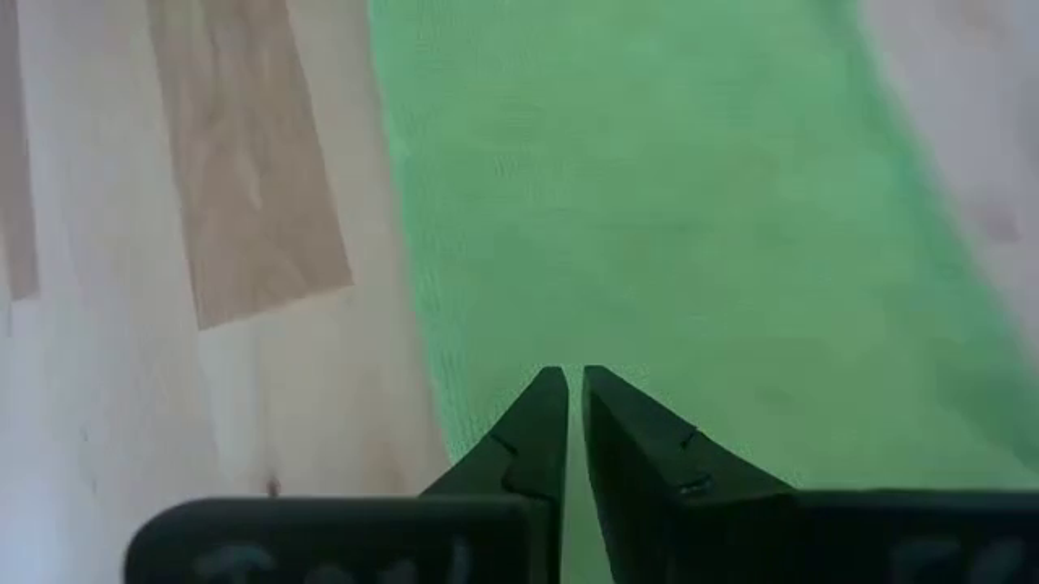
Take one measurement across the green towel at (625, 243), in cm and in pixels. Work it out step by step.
Real span ≈ 15.8 cm
Opposite edges: (408, 243), (960, 243)
Span in the image = 960 − 408 = 552 px
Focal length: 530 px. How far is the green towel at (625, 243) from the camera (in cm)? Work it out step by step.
Depth = focal length × real span ÷ span in the image = 530 × 15.8 ÷ 552 = 15.2 cm
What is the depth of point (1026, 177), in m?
0.15
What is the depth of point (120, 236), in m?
0.16
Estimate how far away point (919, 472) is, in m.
0.13
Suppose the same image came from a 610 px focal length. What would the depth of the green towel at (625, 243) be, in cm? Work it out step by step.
Depth = focal length × real span ÷ span in the image = 610 × 15.8 ÷ 552 = 17.5 cm
